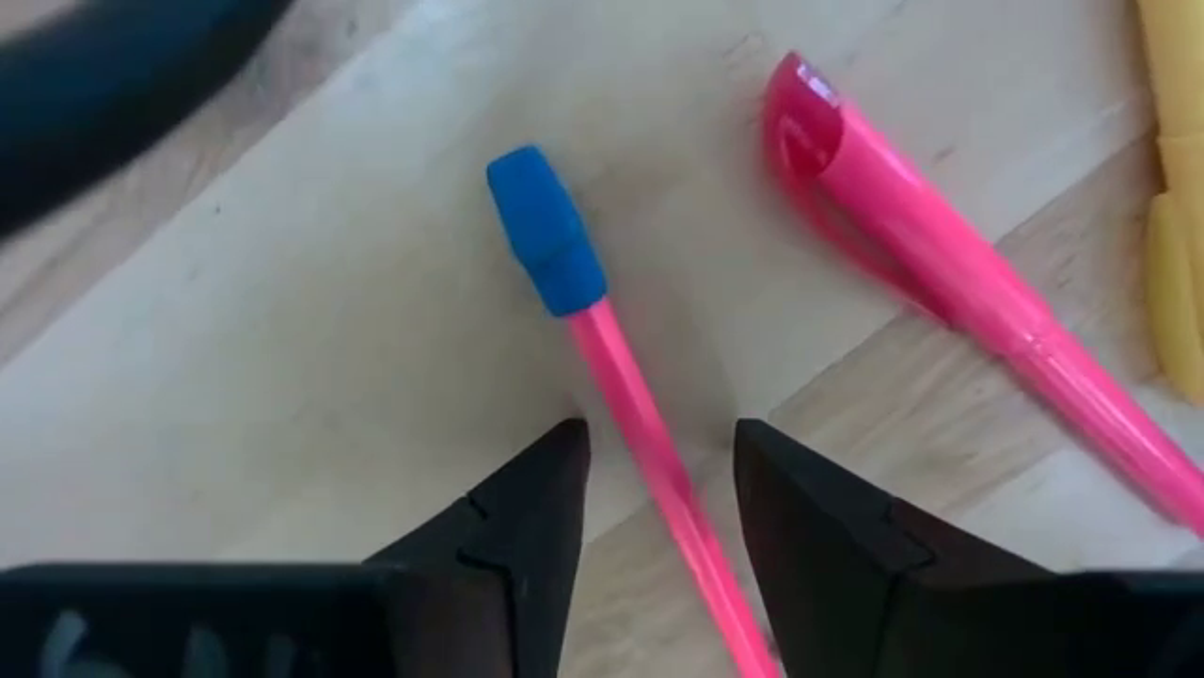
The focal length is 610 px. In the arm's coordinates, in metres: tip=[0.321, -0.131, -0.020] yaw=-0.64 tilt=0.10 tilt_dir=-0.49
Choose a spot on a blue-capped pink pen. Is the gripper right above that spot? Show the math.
Blue-capped pink pen: at (621, 385)
Spot straight below the gripper: (662, 451)
Gap right in the picture ≈ -0.009 m
Gap up in the picture ≈ 0.018 m
Picture right, in the arm's axes = (cos(yaw), sin(yaw)) = (cos(-0.64), sin(-0.64)) = (0.802, -0.597)
Picture up, in the arm's axes = (-sin(yaw), cos(yaw)) = (0.597, 0.802)
Move = gap right × picture right + gap up × picture up = -0.009 × (0.802, -0.597) + 0.018 × (0.597, 0.802) = (0.004, 0.020) m
New position = tip + move = (0.321, -0.131) + (0.004, 0.020) = (0.325, -0.111) m
Distance to move = √(0.004² + 0.020²) = 0.02040 m
Lined up (within 0.02 m)? 0.02040 ≥ 0.02, so no
